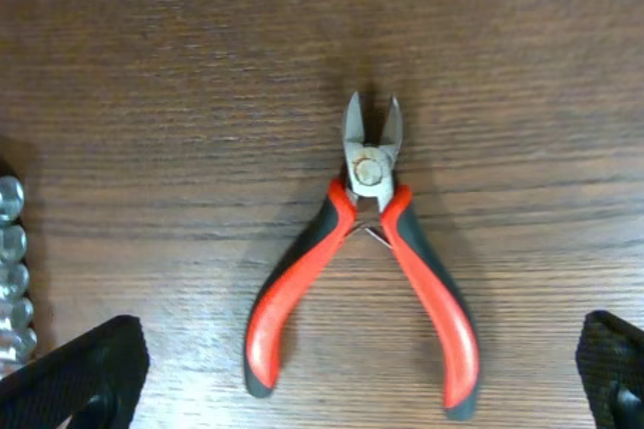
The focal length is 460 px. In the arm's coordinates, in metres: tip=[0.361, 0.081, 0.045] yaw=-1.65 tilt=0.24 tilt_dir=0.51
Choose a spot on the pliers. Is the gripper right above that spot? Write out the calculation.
Pliers: pixel (366, 181)
Spot straight below the gripper: (383, 244)
Gap right in the image ≈ -0.005 m
Gap up in the image ≈ 0.022 m
Image right, in the arm's axes = (cos(yaw), sin(yaw)) = (cos(-1.65), sin(-1.65)) = (-0.079, -0.997)
Image up, in the arm's axes = (-sin(yaw), cos(yaw)) = (0.997, -0.079)
Move = gap right * image right + gap up * image up = -0.005 * (-0.079, -0.997) + 0.022 * (0.997, -0.079) = (0.022, 0.003) m
Goal = tip + move = (0.361, 0.081) + (0.022, 0.003) = (0.383, 0.084) m
Length of the move = sqrt(0.022^2 + 0.003^2) = 0.022 m
Lined up (within 0.02 m)? 0.022 >= 0.02, so no
